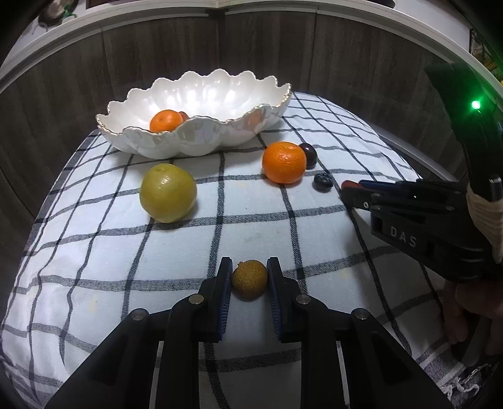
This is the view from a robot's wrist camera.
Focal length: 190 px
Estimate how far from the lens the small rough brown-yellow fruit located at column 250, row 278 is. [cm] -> 10.4 centimeters
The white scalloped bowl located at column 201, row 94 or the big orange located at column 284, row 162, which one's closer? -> the big orange
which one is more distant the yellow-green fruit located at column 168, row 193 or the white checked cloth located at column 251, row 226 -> the white checked cloth
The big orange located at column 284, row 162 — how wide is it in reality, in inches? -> 1.7 inches
